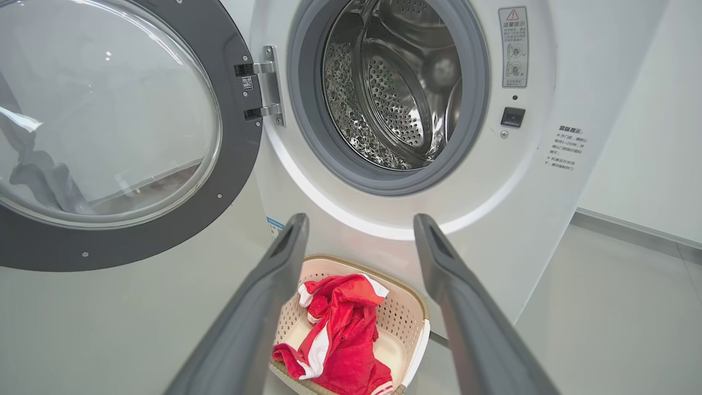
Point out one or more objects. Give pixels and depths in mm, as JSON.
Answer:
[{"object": "metal hinge", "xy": [269, 82], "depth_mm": 480}]

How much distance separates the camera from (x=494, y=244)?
1.257 feet

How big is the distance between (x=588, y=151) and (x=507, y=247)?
0.155m

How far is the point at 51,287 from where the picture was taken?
67.5cm

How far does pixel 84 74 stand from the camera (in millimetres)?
305

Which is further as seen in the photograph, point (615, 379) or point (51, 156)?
point (615, 379)

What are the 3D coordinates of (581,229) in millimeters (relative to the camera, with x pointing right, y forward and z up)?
(781, 879, -35)

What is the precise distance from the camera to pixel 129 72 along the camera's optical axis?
0.335m

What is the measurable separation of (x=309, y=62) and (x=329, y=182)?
0.213m

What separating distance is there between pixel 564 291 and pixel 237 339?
863mm

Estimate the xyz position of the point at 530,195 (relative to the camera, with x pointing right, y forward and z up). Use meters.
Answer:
(0.222, 0.326, 0.030)

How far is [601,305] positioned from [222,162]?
35.98 inches

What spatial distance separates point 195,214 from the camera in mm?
457

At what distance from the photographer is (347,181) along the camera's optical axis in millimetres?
498

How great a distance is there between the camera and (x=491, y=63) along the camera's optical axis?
0.302 m

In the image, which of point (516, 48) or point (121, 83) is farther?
point (121, 83)

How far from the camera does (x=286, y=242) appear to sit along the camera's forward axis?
9.6cm

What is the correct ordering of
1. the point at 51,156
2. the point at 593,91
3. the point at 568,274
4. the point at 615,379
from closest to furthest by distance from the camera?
the point at 593,91 → the point at 51,156 → the point at 615,379 → the point at 568,274
